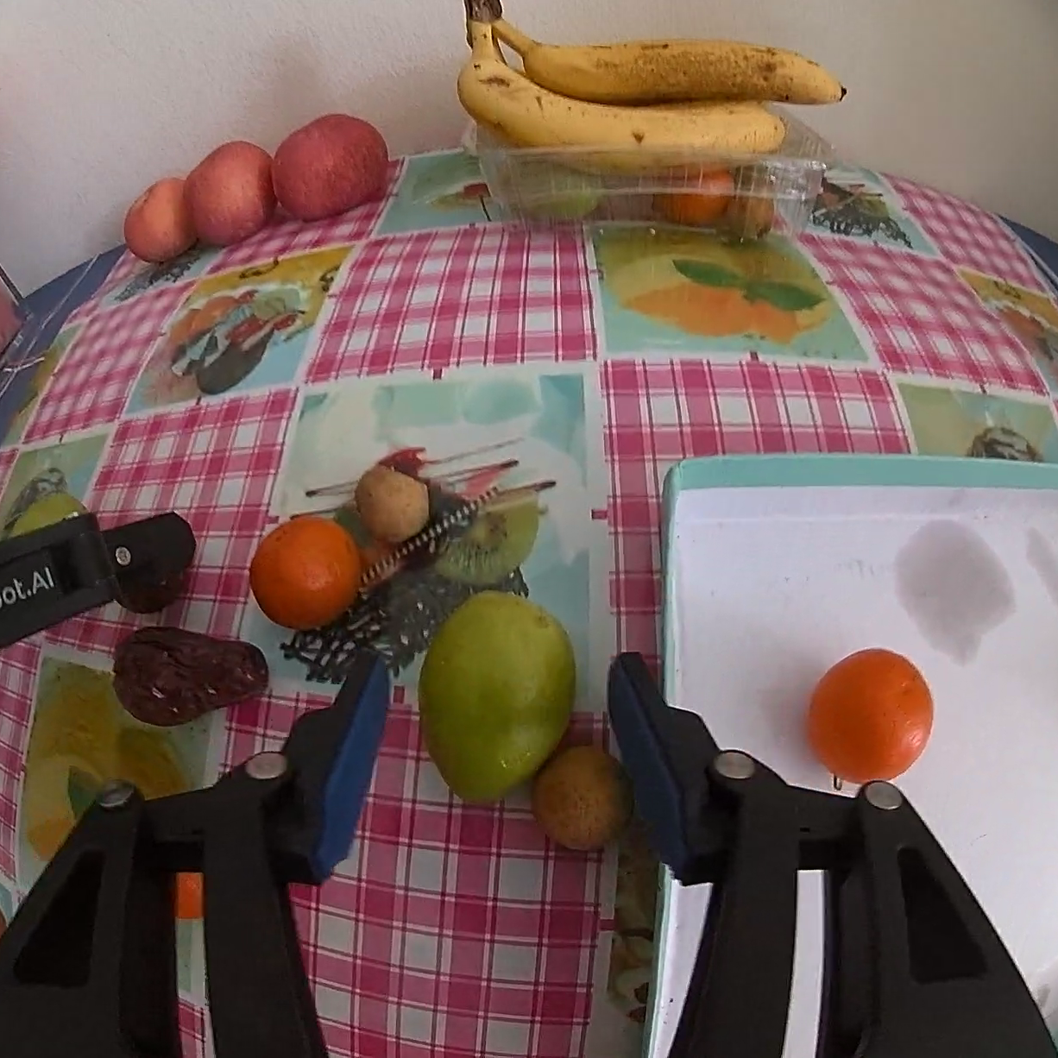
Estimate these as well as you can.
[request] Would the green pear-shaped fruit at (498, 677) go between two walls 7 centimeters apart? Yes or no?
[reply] Yes
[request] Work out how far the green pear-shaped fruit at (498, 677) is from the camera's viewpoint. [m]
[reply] 0.115 meters
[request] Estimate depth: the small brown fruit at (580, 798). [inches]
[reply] 4.3 inches
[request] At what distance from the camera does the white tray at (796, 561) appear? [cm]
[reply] 14.4 centimeters
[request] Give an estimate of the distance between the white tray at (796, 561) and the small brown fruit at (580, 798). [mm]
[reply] 96 millimeters
